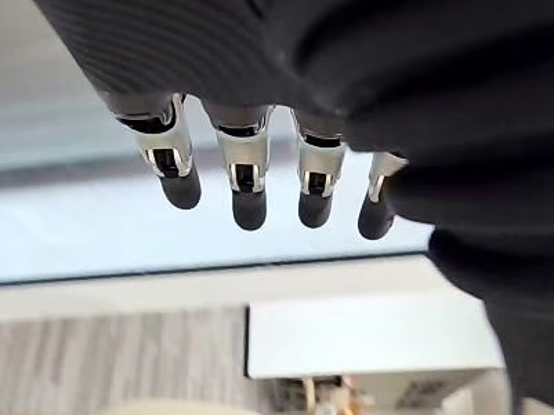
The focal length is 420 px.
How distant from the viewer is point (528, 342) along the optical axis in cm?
7.9

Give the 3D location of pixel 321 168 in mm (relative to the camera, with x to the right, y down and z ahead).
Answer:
(18, -15, 171)

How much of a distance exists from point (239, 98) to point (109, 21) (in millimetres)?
24

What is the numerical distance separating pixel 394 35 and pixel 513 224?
31 millimetres

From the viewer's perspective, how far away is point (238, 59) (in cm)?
7.7

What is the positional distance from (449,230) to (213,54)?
5.2cm

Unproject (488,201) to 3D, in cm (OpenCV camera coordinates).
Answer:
(3.1, -0.1, 5.7)

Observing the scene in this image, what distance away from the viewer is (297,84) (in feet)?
0.254

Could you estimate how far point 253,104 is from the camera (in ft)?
0.301

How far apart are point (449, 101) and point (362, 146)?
2.0 cm

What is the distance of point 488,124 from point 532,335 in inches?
2.00

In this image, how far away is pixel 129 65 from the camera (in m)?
0.095

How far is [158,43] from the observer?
0.272 ft

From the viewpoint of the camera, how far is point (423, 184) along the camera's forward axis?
6.6 centimetres

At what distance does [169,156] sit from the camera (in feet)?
0.533

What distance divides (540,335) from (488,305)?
1.2 cm

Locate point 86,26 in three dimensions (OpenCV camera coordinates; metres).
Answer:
(-0.034, -0.032, 0.089)

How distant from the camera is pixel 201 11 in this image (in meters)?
0.071
